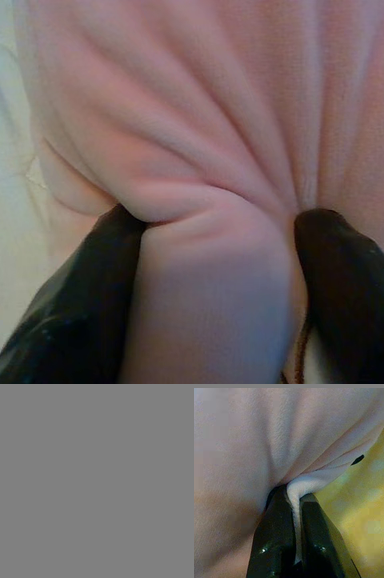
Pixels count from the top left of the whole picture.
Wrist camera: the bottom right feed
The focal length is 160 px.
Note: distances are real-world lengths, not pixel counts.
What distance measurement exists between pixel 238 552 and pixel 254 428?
2.24 inches

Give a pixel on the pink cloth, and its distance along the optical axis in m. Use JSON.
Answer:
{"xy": [251, 447], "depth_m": 0.064}

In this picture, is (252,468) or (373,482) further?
(373,482)

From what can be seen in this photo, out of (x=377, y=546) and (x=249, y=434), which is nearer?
(x=249, y=434)

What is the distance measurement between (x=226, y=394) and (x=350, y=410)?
1.94 inches

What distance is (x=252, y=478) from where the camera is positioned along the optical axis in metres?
0.068

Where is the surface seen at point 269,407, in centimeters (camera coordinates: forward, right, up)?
(6.3, -0.8, 3.0)

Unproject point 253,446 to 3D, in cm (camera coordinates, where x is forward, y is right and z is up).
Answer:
(6.5, -1.5, 1.5)

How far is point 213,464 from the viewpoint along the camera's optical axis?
61mm

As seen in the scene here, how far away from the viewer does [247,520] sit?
0.073 metres

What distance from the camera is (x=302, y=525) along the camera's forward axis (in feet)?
0.224

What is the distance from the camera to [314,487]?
0.087 meters

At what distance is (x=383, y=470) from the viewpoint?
0.110m

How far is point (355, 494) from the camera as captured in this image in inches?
4.47

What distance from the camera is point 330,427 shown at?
0.224ft

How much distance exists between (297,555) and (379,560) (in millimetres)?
60

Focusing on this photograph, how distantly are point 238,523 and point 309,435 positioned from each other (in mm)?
49

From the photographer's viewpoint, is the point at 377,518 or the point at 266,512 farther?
the point at 377,518
